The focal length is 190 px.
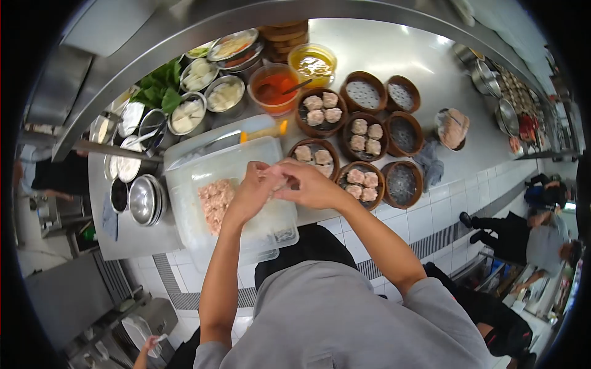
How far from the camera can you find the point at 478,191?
4.664ft

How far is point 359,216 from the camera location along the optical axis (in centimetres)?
34.4

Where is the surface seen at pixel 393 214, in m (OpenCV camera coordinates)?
(0.751, 0.143, 1.416)

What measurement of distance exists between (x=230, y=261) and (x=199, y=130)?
1.391 feet

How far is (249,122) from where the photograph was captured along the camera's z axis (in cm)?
51.6

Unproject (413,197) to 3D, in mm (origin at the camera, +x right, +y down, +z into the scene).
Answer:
(359, 0, 532)

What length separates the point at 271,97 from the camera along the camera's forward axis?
51.2 centimetres

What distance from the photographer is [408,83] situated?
50.1 centimetres

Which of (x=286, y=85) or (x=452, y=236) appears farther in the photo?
(x=452, y=236)

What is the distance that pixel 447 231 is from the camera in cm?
145.7

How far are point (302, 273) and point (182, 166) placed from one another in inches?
18.08

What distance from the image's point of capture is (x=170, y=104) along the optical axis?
405 mm

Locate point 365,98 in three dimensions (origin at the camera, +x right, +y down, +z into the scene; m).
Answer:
(0.201, -0.310, 0.514)

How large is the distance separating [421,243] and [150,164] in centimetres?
198.2

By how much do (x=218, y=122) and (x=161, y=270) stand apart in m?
1.634

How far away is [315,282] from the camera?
14.70 inches

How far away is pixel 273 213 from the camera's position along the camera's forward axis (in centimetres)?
52.0

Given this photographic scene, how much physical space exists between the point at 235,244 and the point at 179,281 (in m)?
1.574

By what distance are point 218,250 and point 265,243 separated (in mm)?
218
